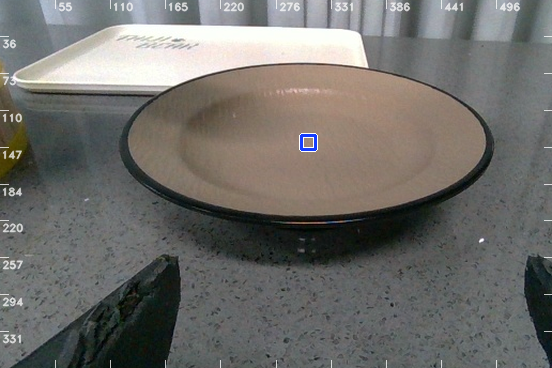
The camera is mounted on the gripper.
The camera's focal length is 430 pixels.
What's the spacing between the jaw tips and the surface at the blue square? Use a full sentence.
The surface at the blue square sits 208 mm from the gripper's fingertips.
